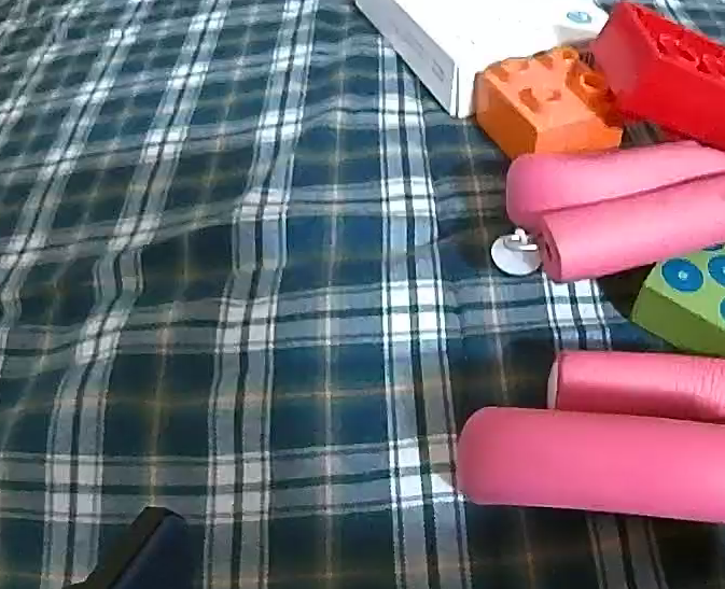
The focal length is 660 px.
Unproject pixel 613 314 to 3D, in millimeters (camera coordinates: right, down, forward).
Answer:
(58, 5, 147)

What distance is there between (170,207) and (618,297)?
0.12 metres

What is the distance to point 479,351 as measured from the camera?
14.3 centimetres

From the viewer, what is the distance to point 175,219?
0.588 feet

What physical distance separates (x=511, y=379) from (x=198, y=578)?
7.7 centimetres

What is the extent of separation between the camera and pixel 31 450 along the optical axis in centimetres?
13.8

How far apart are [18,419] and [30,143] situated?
0.375 feet

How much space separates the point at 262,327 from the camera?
0.497 ft

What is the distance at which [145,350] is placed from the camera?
0.495 ft

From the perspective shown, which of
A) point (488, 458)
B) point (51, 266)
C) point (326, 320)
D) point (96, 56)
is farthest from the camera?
point (96, 56)

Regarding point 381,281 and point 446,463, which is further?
point 381,281

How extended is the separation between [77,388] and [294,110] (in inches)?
4.24

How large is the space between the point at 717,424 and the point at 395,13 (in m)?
0.17

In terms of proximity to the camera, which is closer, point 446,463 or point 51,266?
point 446,463

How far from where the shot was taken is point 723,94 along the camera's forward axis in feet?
0.48

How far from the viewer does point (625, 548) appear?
0.370ft

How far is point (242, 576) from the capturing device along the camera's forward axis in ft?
0.39

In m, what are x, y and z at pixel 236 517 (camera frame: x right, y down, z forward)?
(-0.026, 0.044, 0.125)

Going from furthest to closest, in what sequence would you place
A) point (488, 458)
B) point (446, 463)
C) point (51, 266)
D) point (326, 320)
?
point (51, 266) → point (326, 320) → point (446, 463) → point (488, 458)

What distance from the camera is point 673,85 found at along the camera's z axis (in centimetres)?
14.8

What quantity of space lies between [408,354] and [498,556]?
48 mm

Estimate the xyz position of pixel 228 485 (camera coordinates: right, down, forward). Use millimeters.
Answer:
(-28, 38, 130)

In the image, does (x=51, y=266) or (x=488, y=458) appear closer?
(x=488, y=458)
